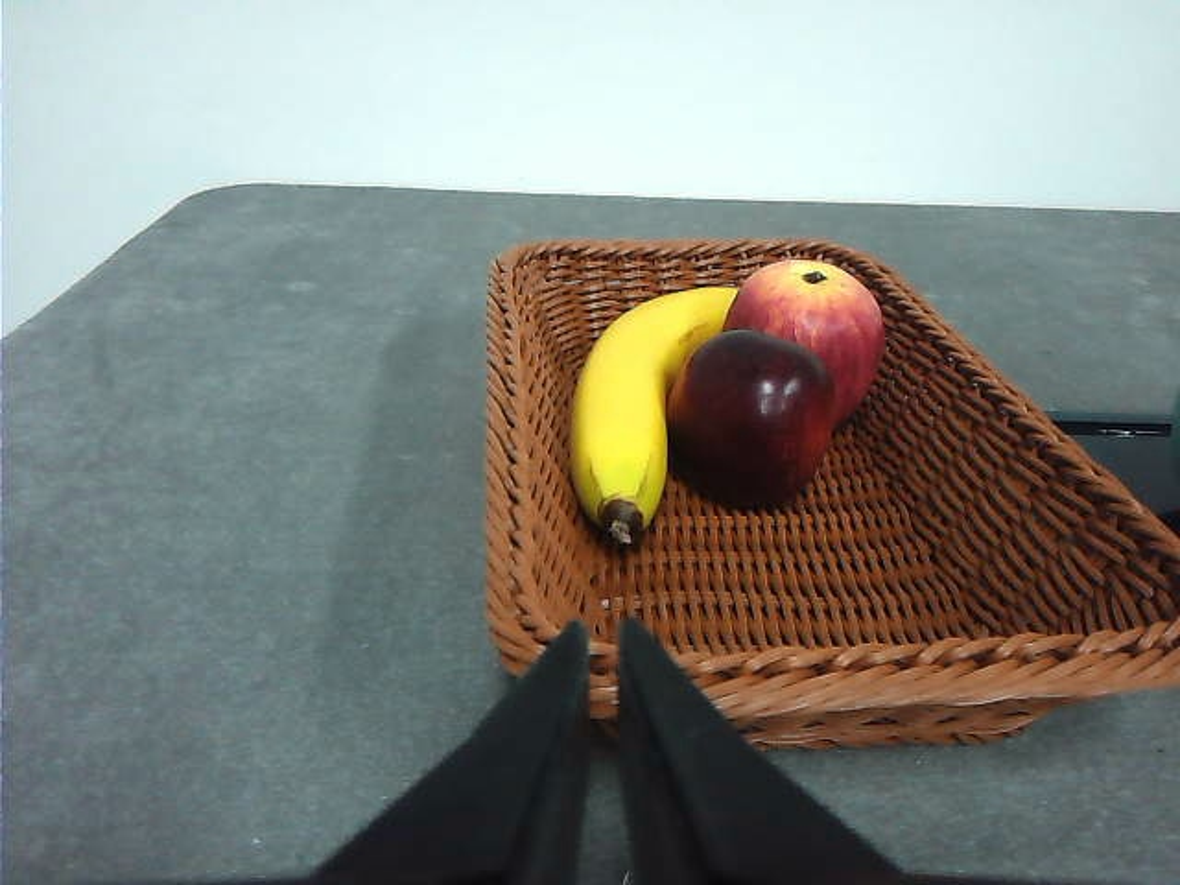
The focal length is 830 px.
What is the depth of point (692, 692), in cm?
9.8
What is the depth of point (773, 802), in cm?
7.6
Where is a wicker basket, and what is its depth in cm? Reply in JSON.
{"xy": [812, 666], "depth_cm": 19.9}
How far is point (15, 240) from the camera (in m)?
0.702
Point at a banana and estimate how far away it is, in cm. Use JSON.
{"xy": [627, 408], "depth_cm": 32.1}
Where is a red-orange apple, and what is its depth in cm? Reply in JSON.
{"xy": [812, 323], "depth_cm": 34.5}
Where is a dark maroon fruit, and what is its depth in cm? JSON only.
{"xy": [747, 415], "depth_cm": 30.7}
